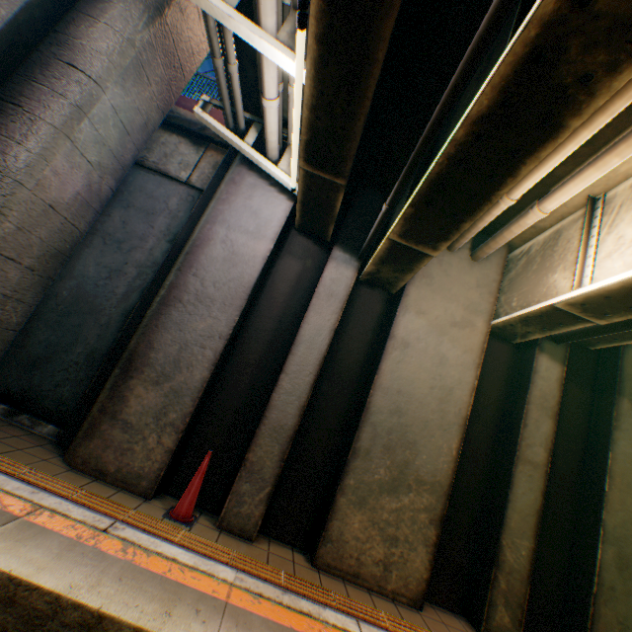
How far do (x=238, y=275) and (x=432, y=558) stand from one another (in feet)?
16.0

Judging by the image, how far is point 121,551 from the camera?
2938mm

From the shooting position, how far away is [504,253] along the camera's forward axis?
18.4ft

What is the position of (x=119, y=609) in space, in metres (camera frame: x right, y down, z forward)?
(-1.44, 2.15, 2.31)

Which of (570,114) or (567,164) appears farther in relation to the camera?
(567,164)

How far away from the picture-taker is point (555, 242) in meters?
4.69

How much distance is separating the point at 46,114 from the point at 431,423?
639 cm

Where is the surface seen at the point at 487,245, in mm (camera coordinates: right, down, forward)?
(2730, -1125, 5035)

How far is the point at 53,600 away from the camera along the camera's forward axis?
224cm

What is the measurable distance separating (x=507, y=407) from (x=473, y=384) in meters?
0.91

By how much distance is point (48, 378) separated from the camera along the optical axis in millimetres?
5117

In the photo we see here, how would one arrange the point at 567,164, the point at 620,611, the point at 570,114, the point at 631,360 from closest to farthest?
the point at 570,114, the point at 567,164, the point at 620,611, the point at 631,360

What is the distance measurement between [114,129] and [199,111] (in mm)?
1324

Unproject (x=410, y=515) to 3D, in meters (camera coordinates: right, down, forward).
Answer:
(1.31, 2.77, 4.38)

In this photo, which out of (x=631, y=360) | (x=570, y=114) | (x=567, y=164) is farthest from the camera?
(x=631, y=360)

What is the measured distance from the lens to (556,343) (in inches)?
205

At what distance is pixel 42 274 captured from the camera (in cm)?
428

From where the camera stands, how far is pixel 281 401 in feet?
15.0

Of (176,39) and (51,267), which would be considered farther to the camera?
(176,39)

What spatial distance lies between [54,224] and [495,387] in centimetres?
700

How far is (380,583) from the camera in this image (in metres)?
4.14

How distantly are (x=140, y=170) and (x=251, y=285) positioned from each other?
3.62 meters

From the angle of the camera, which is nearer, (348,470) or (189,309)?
(348,470)
